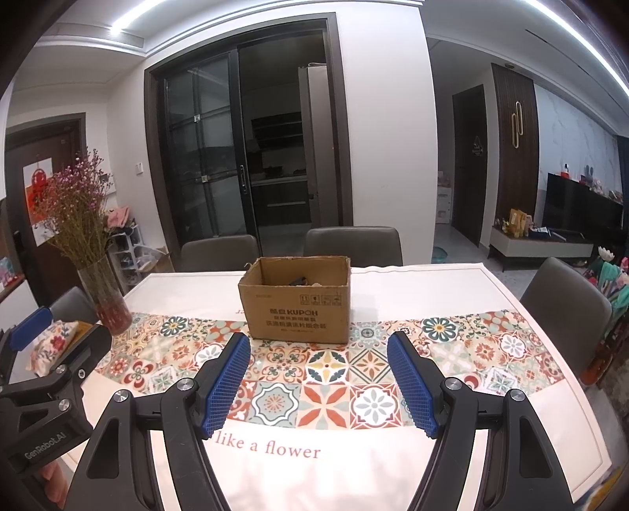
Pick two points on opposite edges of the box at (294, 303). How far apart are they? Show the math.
Physical size: about 20.5 cm
Opposite edges: (294, 257), (294, 340)
Apparent size = 340 - 257 = 83 px
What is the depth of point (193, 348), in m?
0.531
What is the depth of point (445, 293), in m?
0.660
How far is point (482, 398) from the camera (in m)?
0.067
